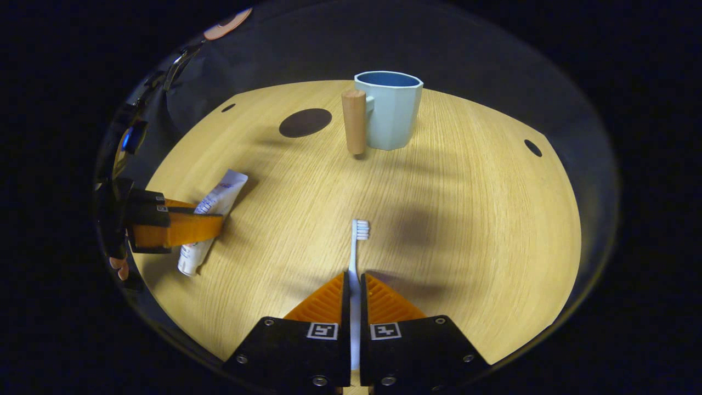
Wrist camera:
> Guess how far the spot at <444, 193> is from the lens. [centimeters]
18.0 centimeters
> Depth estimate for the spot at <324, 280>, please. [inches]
5.8 inches
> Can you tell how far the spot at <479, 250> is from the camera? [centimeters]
14.5 centimeters
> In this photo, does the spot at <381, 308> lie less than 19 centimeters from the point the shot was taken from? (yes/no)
yes
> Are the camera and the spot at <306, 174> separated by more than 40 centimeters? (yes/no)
no
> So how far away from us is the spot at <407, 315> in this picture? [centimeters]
7.8 centimeters
